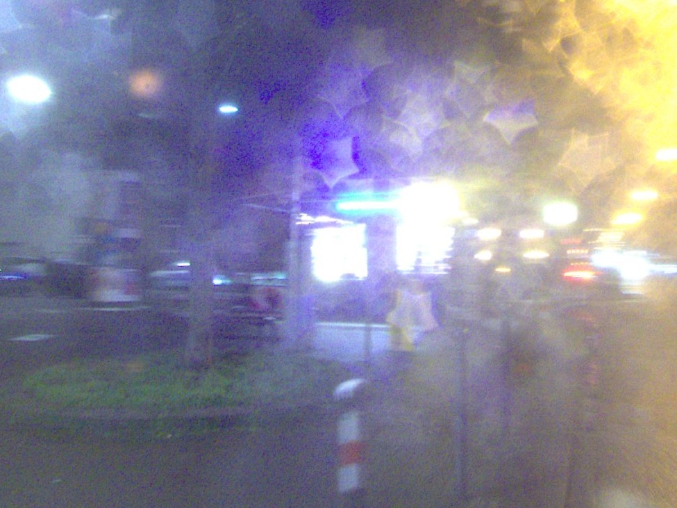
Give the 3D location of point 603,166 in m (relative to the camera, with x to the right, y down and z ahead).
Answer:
(27.42, -8.75, 71.85)

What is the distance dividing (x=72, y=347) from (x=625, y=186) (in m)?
68.1

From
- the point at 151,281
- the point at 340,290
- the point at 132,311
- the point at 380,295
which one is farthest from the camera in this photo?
the point at 151,281

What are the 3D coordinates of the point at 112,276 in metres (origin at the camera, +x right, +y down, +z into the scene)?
(-6.25, 0.59, 18.91)

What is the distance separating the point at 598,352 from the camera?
11.3m

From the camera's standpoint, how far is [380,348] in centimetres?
1077

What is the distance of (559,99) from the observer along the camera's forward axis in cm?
4045

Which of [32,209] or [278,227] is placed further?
[32,209]

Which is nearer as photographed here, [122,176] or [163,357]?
[163,357]

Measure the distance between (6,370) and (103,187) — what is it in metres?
11.0

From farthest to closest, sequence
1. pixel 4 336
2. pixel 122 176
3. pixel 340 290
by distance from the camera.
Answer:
pixel 122 176
pixel 340 290
pixel 4 336

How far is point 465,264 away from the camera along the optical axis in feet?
45.6

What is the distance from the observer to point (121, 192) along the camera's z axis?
19.0m

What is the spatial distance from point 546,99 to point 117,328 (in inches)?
1076

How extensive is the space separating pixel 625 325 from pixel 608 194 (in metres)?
59.5

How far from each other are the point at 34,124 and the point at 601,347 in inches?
1546

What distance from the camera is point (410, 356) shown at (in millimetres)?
9753

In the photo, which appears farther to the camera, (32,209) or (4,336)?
(32,209)

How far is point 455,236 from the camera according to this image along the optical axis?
1427cm

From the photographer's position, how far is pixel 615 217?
70.5 metres

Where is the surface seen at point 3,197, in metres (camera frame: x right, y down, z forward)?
(-21.26, -3.49, 43.20)

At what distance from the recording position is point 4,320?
14331 millimetres

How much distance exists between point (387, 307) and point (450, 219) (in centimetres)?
506
